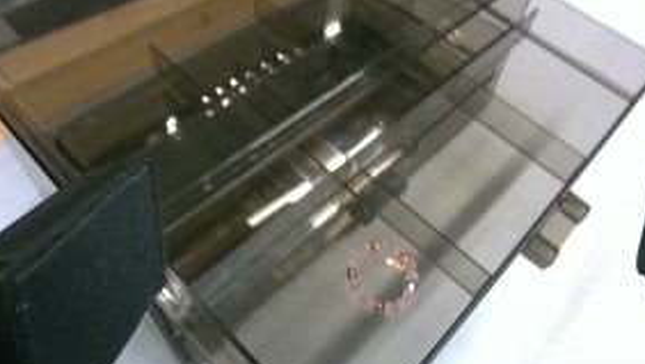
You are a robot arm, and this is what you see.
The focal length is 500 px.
### How much extra distance from the camera does point (524,168) have compared with point (319,312), in mm? Roughly is fine. Answer in JSON.
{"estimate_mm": 56}

### How far is point (8,1) located from point (524,168), in mm? Roughly is fine. Answer in JSON.
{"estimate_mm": 1627}

### Can you tell me whether point (344,88) or point (67,60) is closer to the camera? Answer in JSON.
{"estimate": "point (344,88)"}

### What's the range from the camera to point (570,362), in mm? Roughly is fine. Answer in JSON.
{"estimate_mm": 228}

### Where along the depth axis is point (8,1), counting from the camera, in mm? Roughly is fine. Answer in JSON.
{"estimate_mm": 1452}

